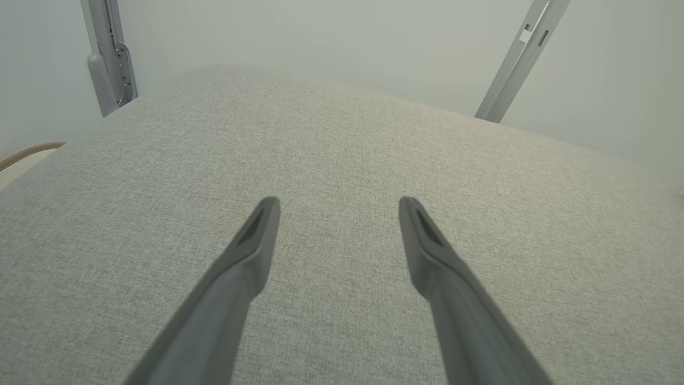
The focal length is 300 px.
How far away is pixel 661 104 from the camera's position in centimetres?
73.9

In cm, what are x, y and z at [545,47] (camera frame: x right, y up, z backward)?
(47.8, 34.0, -70.0)

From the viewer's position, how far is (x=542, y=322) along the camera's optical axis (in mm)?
215

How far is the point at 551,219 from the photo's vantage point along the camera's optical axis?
0.983 feet

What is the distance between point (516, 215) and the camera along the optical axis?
29.2 centimetres

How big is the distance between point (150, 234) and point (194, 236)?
0.097 ft

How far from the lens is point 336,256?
217 millimetres

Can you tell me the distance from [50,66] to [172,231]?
24.32 inches

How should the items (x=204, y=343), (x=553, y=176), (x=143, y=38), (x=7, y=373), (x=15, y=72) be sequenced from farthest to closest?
(x=143, y=38)
(x=15, y=72)
(x=553, y=176)
(x=7, y=373)
(x=204, y=343)

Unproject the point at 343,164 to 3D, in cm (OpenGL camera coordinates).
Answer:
(0.2, 2.8, -29.5)

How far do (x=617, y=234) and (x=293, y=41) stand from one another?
2.353ft

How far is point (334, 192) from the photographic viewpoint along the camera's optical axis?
0.863 ft

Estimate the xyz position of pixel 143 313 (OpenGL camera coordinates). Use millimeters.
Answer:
(-115, -70, -166)

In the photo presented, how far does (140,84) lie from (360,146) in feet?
2.70

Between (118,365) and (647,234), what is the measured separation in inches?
18.86

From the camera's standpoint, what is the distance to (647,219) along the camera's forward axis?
34.5 centimetres

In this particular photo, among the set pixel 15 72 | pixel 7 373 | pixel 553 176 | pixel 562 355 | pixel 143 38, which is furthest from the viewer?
pixel 143 38

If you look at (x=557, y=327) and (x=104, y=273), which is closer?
(x=104, y=273)

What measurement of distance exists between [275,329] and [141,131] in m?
0.24

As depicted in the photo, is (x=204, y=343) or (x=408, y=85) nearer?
(x=204, y=343)

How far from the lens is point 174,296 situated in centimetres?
17.5

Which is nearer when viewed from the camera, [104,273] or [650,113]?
[104,273]

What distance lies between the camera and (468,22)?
67.8cm
